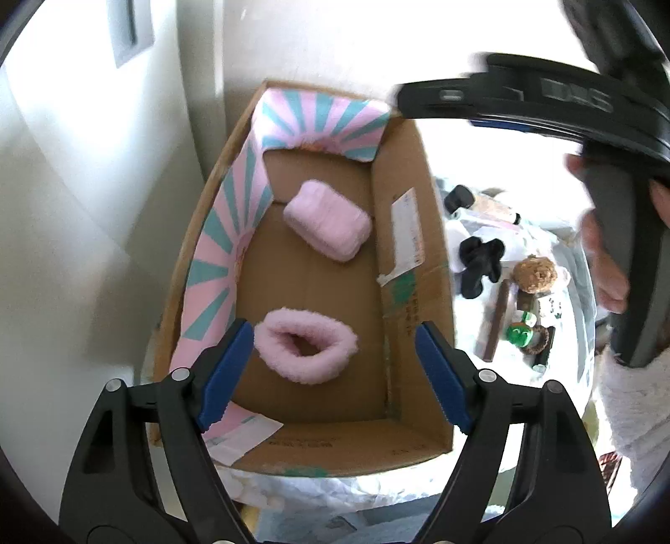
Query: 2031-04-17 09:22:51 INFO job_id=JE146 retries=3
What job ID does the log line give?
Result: The job ID is JE146.
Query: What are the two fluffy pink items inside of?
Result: An open cardboard box
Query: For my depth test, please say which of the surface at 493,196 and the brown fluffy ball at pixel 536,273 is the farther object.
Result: surface at 493,196
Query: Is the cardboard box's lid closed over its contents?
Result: No, it is open.
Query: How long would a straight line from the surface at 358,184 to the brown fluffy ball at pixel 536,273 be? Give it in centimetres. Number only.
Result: 28.6
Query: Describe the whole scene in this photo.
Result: A gripper with blue-padded jaws is held over an open cardboard box that has two fluffy pink items inside and pink-and-teal striped decoration along its edge. To the right of the box is a pile of small items, including a black scrunched item and a brown fluffy ball. A hand holding a black device is visible at the right edge.
